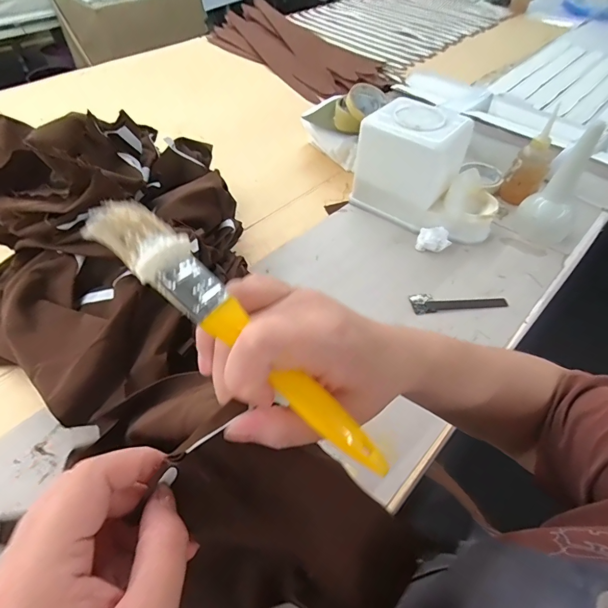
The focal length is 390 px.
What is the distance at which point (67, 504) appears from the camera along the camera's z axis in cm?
15.3

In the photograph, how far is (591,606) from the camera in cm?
20.9

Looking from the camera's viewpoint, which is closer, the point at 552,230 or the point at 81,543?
the point at 81,543

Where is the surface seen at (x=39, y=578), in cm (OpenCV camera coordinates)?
(-9.1, 9.4, 13.5)

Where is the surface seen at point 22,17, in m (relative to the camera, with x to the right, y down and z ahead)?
(-1.232, -1.252, 1.714)

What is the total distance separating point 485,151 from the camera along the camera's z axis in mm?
835

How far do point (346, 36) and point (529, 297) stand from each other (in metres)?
1.189

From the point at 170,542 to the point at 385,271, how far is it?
1.709ft

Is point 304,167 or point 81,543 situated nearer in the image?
point 81,543

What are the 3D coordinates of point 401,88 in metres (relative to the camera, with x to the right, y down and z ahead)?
(0.233, -0.514, 0.935)

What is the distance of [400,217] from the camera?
0.704 meters

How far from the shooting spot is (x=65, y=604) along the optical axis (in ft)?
0.439

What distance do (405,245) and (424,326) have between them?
0.564 ft

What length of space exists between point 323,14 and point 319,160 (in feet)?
3.121

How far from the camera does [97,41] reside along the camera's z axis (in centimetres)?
156.4

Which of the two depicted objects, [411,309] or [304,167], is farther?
[304,167]

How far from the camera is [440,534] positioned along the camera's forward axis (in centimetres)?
48.9

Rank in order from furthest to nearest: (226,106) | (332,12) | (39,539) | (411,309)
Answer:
1. (332,12)
2. (226,106)
3. (411,309)
4. (39,539)

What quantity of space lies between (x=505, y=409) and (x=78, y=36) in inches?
84.13

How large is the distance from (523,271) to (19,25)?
2.327m

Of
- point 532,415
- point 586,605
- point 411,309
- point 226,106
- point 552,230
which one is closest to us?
point 586,605

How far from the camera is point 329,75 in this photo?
105.6 centimetres

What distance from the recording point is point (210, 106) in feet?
2.945
